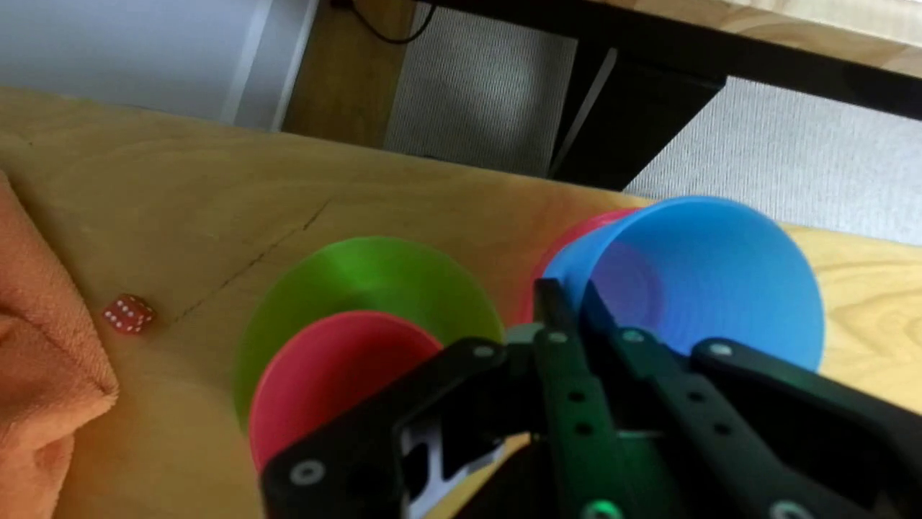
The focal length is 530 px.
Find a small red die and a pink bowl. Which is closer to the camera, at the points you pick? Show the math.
Small red die: at (130, 314), depth ≈ 26.4 cm
Pink bowl: at (360, 348), depth ≈ 20.1 cm
Depths: 20.1 < 26.4
Closer: pink bowl
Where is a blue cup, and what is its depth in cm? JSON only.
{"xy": [699, 272], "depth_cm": 19.9}
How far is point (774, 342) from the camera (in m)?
0.176
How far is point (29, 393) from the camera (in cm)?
23.9
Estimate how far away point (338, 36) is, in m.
1.172
